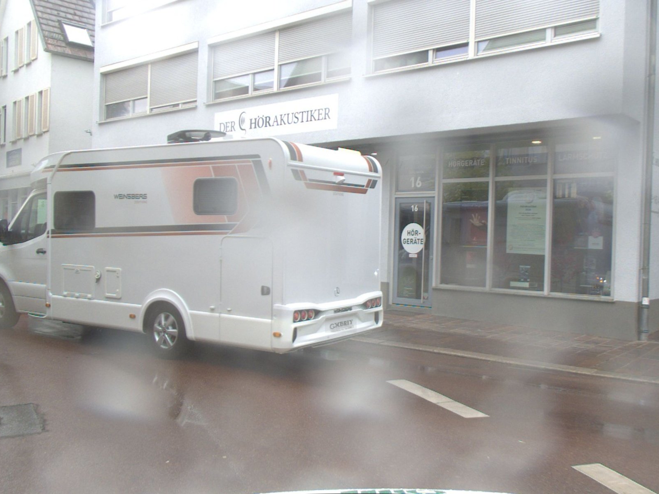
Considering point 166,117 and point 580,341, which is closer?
point 580,341

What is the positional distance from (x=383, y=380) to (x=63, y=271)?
480cm

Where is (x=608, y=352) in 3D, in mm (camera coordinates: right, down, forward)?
(4077, 1472, 9550)

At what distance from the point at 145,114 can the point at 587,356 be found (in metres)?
13.7

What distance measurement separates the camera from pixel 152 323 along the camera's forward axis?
342 inches

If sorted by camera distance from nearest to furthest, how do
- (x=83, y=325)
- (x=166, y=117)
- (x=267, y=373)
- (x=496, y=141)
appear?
(x=267, y=373)
(x=83, y=325)
(x=496, y=141)
(x=166, y=117)

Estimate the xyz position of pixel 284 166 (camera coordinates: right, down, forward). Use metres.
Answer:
(-0.49, -0.84, 7.34)

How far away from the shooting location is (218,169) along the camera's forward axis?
7.99 metres

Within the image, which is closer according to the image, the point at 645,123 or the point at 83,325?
the point at 83,325

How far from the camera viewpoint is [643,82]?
9794 millimetres

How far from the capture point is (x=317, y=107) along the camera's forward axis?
1408cm

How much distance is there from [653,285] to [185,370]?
7.98 meters

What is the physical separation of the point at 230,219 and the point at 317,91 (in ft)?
22.6

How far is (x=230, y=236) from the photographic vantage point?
7.94 meters

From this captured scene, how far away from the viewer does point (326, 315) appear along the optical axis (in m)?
7.27

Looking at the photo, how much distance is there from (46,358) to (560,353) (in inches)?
274

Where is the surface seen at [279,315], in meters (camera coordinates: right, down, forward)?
(-0.57, 0.74, 7.51)

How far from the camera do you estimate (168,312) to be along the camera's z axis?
8615 mm

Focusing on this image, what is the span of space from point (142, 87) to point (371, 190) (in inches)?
485

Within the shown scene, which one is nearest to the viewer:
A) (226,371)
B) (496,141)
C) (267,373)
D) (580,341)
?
(267,373)

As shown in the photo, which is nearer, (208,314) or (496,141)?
(208,314)

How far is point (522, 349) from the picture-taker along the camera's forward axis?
383 inches

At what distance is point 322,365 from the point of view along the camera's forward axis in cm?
810
